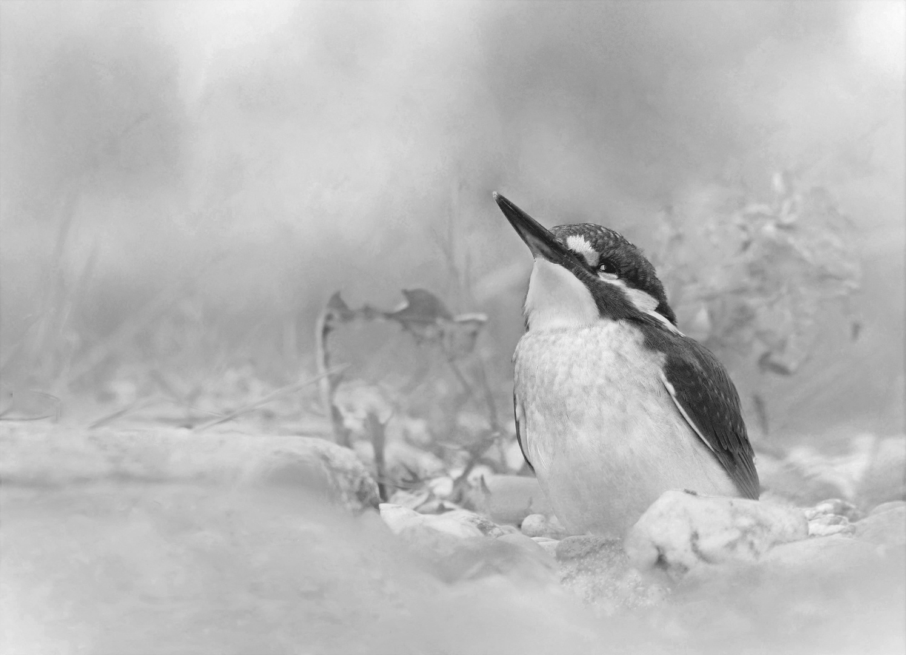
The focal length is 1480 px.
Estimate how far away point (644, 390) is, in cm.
45.1
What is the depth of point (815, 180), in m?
0.696
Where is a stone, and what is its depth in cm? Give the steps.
Pixel: (708, 530)
Edges: (625, 541), (806, 521)
Size in pixels = √((806 - 625)² + (541 - 521)²) = 182 px
Actual size ≈ 5.1 cm
Distance from the camera = focal length × actual size / size in pixels = 1480 × 5.1 / 182 = 41.5 cm
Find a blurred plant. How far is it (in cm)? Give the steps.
Pixel: (760, 275)
Edges: (669, 289), (856, 259)
Size in pixels = √((856 - 669)² + (289 - 259)²) = 189 px
Actual size ≈ 8.4 cm
Distance from the camera = focal length × actual size / size in pixels = 1480 × 8.4 / 189 = 65.8 cm
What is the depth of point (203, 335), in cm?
67.7
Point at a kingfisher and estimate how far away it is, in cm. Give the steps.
Pixel: (616, 386)
Edges: (499, 195), (662, 492)
Size in pixels = √((662 - 499)² + (492 - 195)²) = 339 px
Actual size ≈ 10.4 cm
Distance from the camera = focal length × actual size / size in pixels = 1480 × 10.4 / 339 = 45.4 cm
